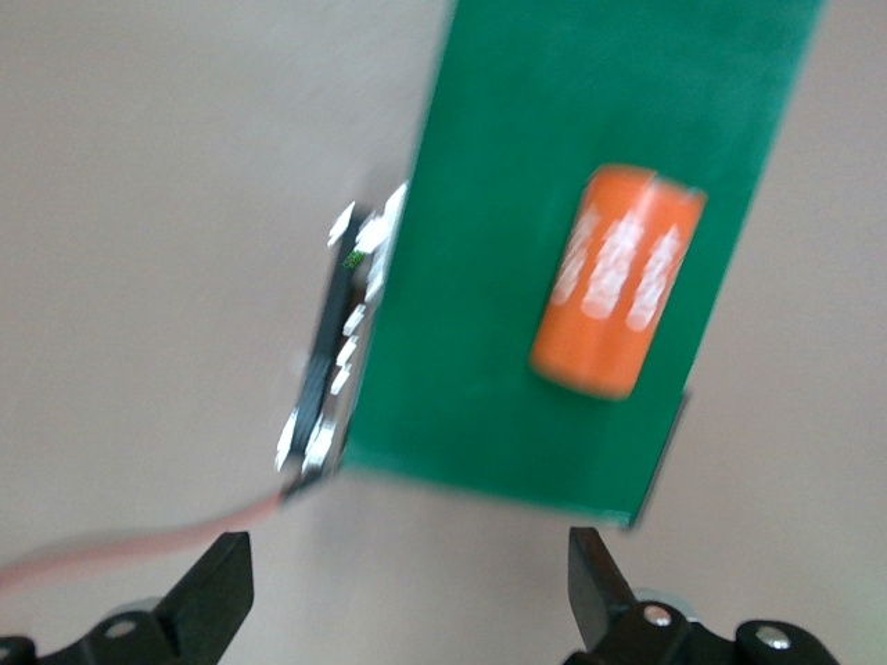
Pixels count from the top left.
How far away from the viewer does the orange cylinder @ (635, 222) sit, in cm? Leave out the unit.
21.4

Alignment to the orange cylinder @ (635, 222), two components please: lateral and vertical. Report lengths in cm.
right by 8.5, up by 10.4

